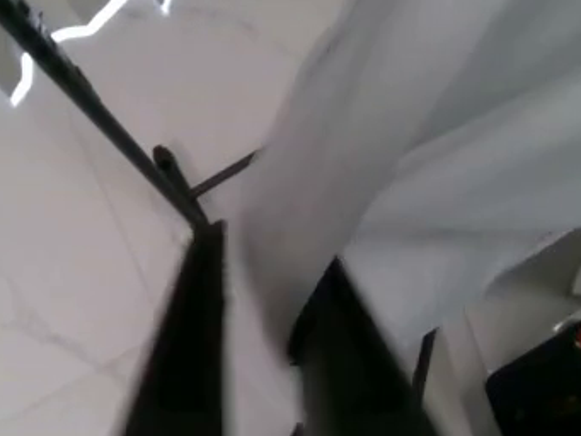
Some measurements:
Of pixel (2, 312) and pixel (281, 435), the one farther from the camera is pixel (2, 312).
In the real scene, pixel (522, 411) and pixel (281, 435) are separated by 40.3 centimeters, point to point.
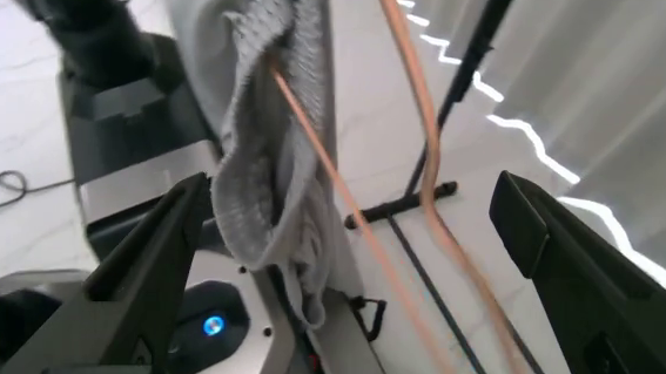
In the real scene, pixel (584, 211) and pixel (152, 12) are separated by 187.5 centimeters, point to point.
